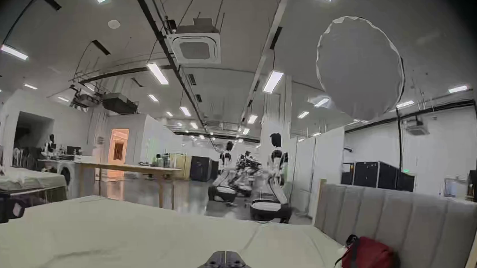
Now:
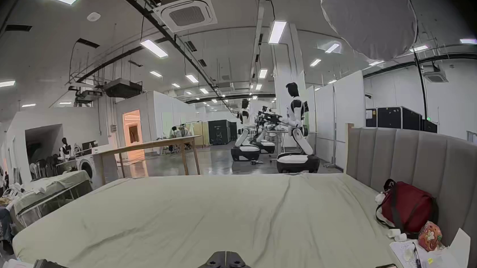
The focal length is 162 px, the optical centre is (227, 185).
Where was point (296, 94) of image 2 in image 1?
[278, 144]
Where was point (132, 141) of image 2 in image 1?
[115, 158]
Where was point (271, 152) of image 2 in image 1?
[247, 196]
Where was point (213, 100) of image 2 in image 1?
[201, 136]
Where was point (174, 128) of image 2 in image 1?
[158, 155]
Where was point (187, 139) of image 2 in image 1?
[168, 171]
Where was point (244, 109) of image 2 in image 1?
[228, 151]
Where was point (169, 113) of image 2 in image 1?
[156, 139]
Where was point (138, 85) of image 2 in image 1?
[134, 104]
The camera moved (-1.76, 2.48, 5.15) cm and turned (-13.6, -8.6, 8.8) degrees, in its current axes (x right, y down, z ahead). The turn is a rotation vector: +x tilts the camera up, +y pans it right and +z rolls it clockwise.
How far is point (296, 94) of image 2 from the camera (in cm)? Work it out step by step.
Match in image 1: (278, 144)
Lens distortion: too large to triangulate
Depth by eye ≈ 220.3 cm
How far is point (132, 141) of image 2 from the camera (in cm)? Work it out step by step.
Match in image 1: (115, 158)
Lens distortion: too large to triangulate
Depth by eye ≈ 710.2 cm
